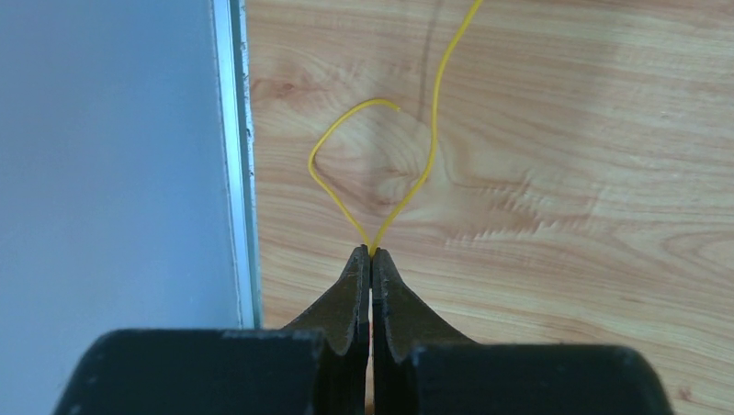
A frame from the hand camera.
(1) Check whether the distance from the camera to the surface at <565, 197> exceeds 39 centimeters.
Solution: No.
